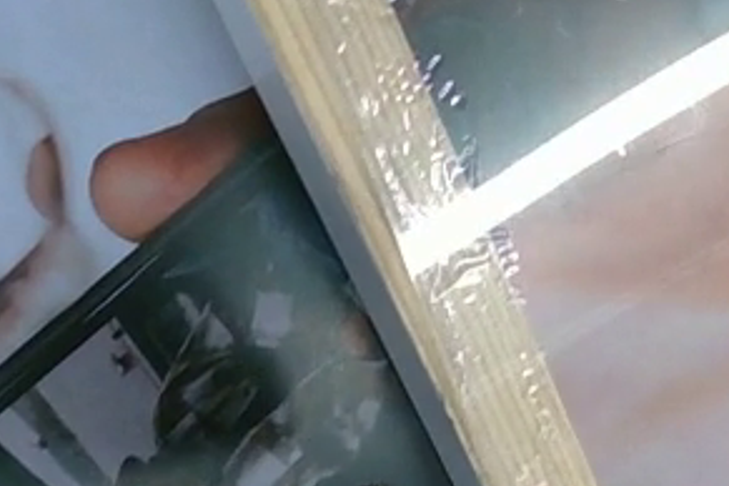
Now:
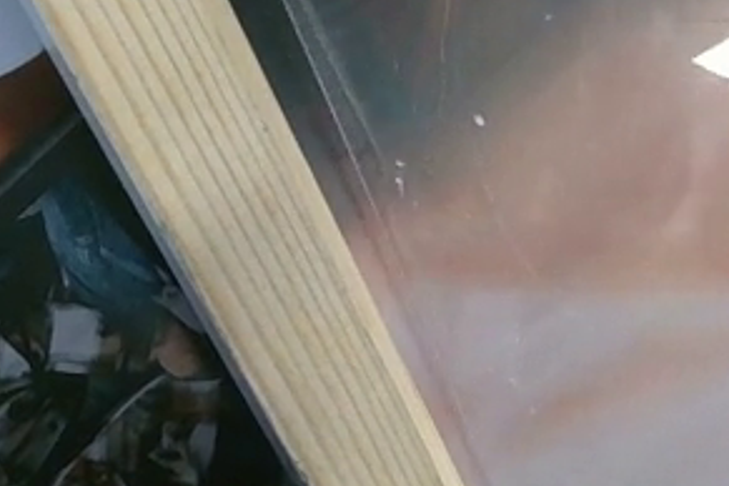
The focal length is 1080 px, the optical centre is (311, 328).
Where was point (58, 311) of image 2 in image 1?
[261, 294]
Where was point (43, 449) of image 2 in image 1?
[236, 411]
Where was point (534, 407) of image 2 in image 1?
[645, 401]
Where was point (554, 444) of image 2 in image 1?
[659, 435]
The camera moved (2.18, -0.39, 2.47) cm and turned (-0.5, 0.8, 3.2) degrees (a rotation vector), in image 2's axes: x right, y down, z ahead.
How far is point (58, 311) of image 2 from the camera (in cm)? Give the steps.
Same point in image 1: (261, 294)
Lens distortion: small
Without the rotation = (261, 294) rotated by (0.5, -0.8, -3.2) degrees = (244, 288)
Disparity in x = 244 - 58 = 186 px
Pixels from centre = 244 - 311 = -67 px
Depth = (focal length * move right - pixels from centre * move ahead) / disparity = (1080 * 2.18 - (-67) * 2.47) / 186 = (2354.4 - (-165.49)) / 186 = 2519.89 / 186 = 13.5 cm
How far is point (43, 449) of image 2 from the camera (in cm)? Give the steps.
Same point in image 1: (236, 411)
Lens distortion: small
Without the rotation = (236, 411) rotated by (0.5, -0.8, -3.2) degrees = (225, 406)
Disparity in x = 225 - 43 = 182 px
Pixels from centre = 225 - 311 = -86 px
Depth = (focal length * move right - pixels from centre * move ahead) / disparity = (1080 * 2.18 - (-86) * 2.47) / 182 = (2354.4 - (-212.42)) / 182 = 2566.82 / 182 = 14.1 cm
